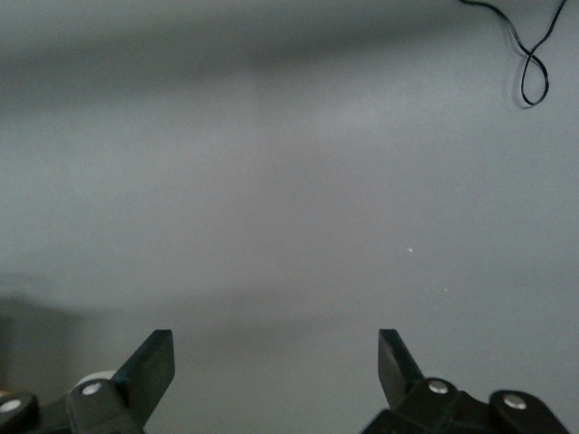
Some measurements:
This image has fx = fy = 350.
- What depth would a depth sensor at the camera report for the spot at (525,228)? Roughly is fine.
- about 536 millimetres
- What is the distance between the camera and the spot at (87,172)? Roughly is fine.
- about 560 millimetres
- Could you tell me how far apart the spot at (270,297) and the spot at (213,36) really are? Roughly is fine.
- about 415 millimetres
- Compute the depth of the spot at (309,325) in camera coordinates. Roughly is fine.
- about 574 millimetres
- What's the depth to the spot at (208,261)? Roughly is fine.
- about 569 millimetres
